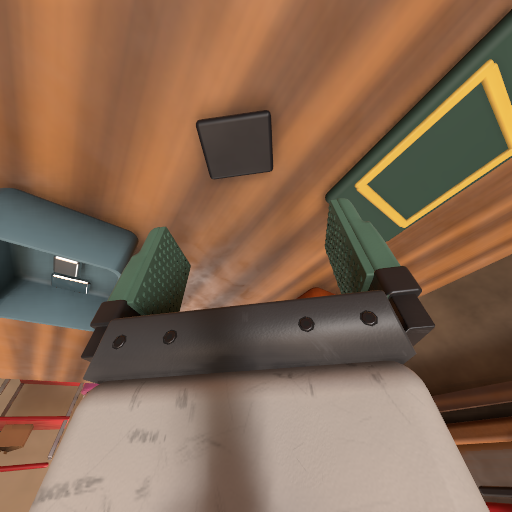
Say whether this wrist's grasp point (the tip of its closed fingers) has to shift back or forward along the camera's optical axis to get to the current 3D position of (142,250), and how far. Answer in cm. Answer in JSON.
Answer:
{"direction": "back", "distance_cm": 2.2}

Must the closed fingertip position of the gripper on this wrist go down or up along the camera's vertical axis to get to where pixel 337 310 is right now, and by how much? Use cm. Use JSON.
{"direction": "down", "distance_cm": 2.8}

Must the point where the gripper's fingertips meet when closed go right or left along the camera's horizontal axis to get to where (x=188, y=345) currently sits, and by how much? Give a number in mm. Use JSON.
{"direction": "left", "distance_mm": 17}

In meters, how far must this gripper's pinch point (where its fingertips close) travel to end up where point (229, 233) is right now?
0.083

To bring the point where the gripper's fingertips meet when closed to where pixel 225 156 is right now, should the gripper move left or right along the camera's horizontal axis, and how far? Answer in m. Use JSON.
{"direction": "left", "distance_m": 0.018}

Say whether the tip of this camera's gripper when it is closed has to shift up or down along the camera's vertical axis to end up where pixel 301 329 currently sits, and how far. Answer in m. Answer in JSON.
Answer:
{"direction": "down", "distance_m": 0.034}

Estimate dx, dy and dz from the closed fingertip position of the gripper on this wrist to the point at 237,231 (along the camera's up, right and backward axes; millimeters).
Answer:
(13, -15, -78)

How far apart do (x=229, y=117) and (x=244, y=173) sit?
37 millimetres

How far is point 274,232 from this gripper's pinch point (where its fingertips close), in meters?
0.086

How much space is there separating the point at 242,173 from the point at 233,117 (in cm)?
3.7

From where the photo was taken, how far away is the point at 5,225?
0.456ft

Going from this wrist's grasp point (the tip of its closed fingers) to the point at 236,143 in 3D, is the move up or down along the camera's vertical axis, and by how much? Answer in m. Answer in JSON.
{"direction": "up", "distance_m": 0.066}

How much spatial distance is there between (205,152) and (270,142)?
0.152 feet

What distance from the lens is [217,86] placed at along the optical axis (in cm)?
12.5

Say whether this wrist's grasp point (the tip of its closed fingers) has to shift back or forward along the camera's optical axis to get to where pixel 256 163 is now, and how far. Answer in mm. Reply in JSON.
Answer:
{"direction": "forward", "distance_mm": 21}

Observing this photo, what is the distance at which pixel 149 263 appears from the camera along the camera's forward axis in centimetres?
10.2

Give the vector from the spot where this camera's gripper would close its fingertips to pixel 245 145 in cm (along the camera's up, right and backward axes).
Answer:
(6.5, -0.4, -1.2)

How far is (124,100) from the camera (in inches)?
4.97

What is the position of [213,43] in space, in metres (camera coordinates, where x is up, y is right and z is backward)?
(0.116, -0.023, -0.112)

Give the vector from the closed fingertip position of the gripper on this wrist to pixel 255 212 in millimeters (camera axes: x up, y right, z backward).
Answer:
(29, 3, -63)
